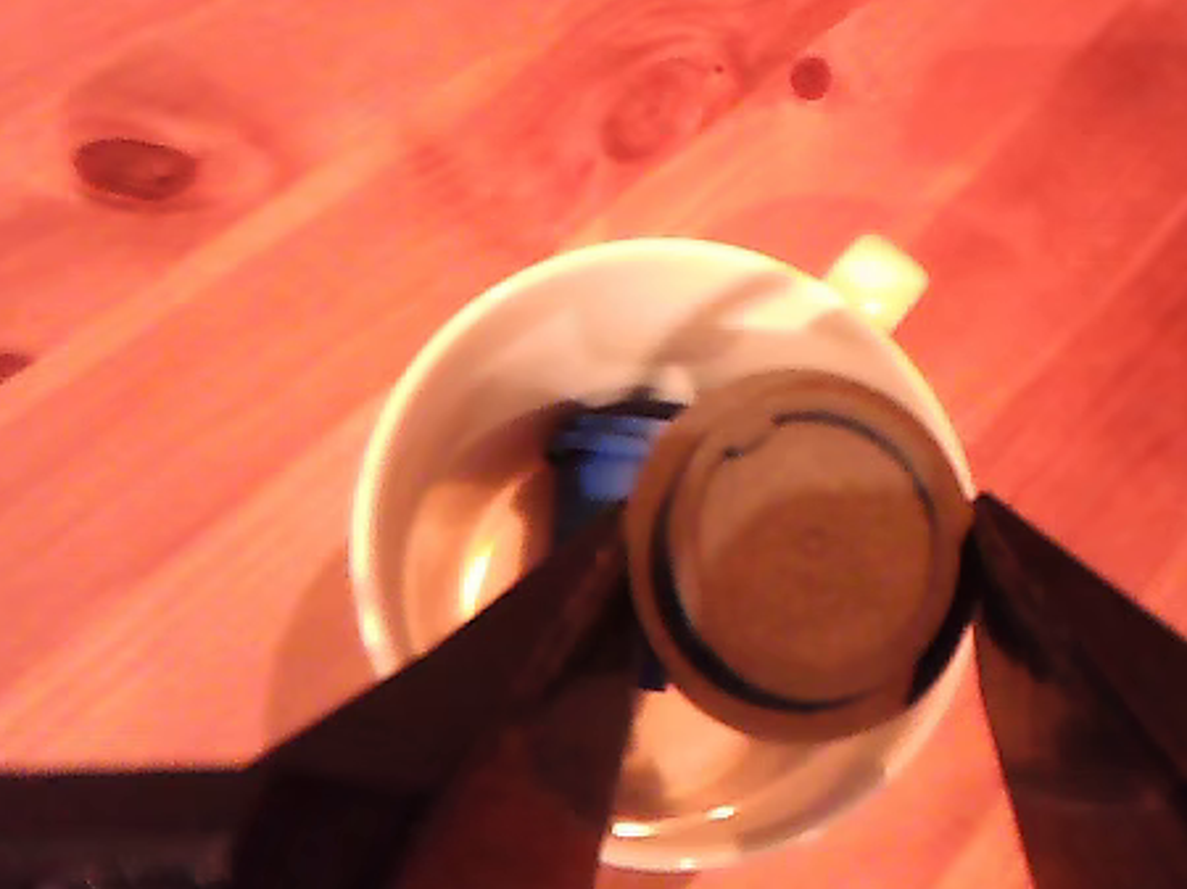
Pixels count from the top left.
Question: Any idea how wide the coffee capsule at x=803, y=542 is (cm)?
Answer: 3.3

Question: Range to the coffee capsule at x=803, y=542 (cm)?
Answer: 11.4

